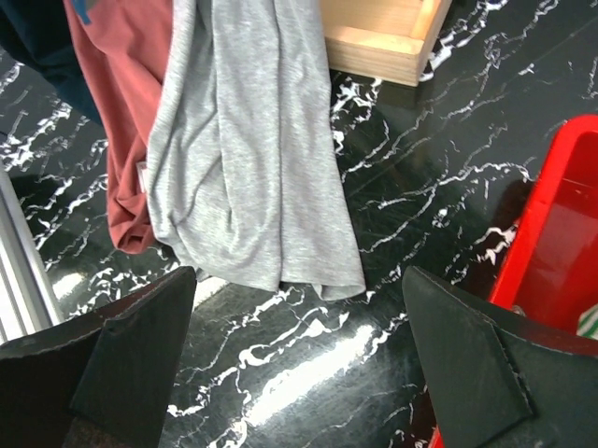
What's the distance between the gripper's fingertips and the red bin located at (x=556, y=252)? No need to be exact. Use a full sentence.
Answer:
The red bin located at (x=556, y=252) sits 276 millimetres from the gripper's fingertips.
